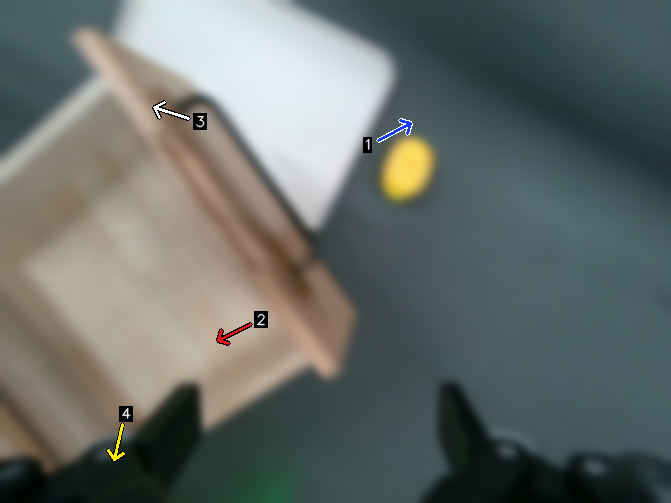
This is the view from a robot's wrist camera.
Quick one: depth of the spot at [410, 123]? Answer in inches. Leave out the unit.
21.3
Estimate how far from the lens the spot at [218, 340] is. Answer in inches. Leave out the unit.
14.1
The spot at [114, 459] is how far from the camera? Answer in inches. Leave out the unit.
3.8
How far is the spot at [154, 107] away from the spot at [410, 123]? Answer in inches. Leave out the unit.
14.7
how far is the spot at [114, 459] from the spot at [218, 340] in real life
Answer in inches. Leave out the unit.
10.6
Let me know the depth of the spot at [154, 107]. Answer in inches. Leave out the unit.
9.5
